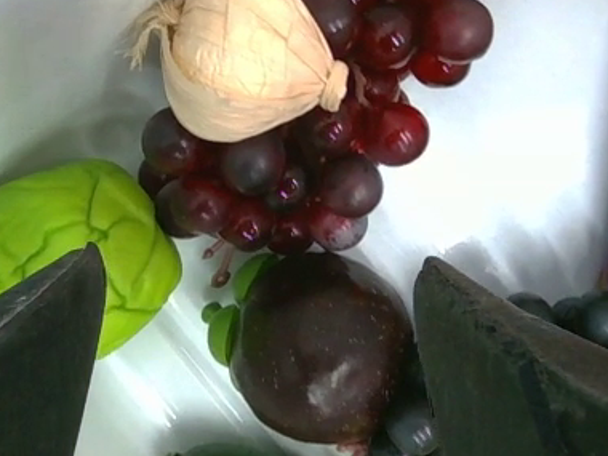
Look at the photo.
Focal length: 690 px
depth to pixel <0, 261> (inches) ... 7.8
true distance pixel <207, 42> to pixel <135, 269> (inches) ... 3.0
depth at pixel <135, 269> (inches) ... 8.4
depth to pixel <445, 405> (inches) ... 4.9
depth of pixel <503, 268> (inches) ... 10.7
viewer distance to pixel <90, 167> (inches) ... 8.6
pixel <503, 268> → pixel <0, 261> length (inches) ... 7.1
